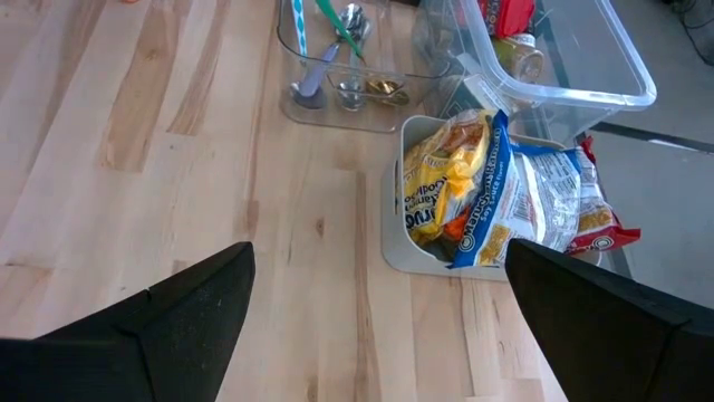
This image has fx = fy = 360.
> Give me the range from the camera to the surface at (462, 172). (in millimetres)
It's 292 mm away.
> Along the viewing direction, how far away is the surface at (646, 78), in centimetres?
Around 35.2 cm.
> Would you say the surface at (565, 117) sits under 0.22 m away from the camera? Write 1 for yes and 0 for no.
0
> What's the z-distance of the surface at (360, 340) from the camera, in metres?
Around 0.327 m.
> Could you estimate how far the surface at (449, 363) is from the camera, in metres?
0.338 m from the camera.
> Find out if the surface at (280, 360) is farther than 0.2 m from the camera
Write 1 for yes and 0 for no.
1
